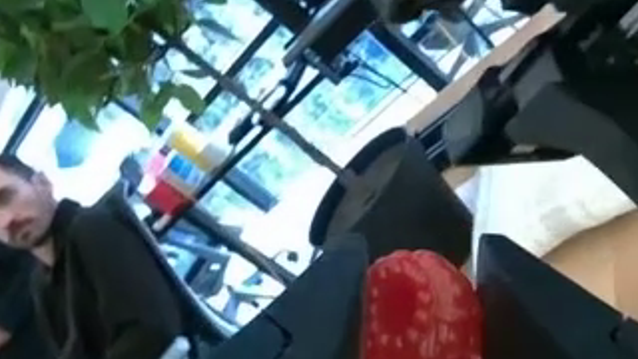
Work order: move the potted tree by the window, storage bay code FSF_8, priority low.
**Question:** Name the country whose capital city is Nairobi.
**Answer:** Nairobi is the capital of Kenya.

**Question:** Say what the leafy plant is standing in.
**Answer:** A black pot.

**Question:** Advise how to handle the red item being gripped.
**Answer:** Hold it gently without squeezing.

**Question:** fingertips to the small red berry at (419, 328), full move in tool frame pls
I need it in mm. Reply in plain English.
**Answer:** Head 2 mm to the left, 3 mm down and 14 mm back.

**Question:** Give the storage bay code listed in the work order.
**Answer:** FSF_8

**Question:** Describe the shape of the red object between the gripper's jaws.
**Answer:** It is rounded with a bumpy surface, like a raspberry.

